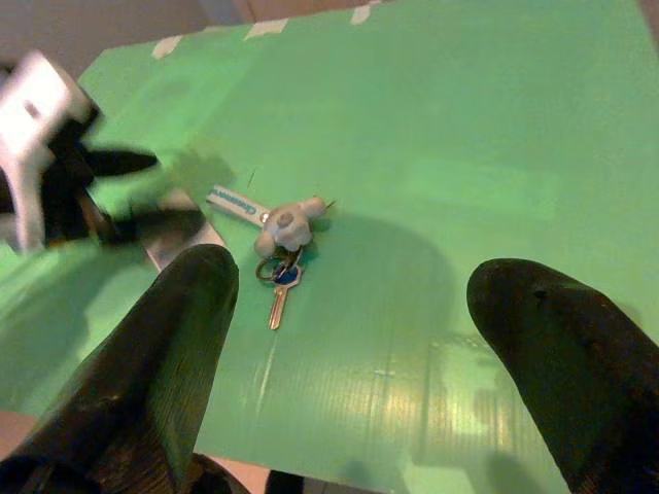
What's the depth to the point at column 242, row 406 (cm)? Looks like 23.1 centimeters.
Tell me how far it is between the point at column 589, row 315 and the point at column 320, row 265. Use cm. It comes to 20.6 centimeters.
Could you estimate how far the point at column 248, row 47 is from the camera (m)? Looks like 0.465 meters.
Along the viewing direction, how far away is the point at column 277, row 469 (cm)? It's about 20.7 centimeters away.
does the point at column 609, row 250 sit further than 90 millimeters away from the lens yes
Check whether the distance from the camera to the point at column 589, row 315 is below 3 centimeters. no
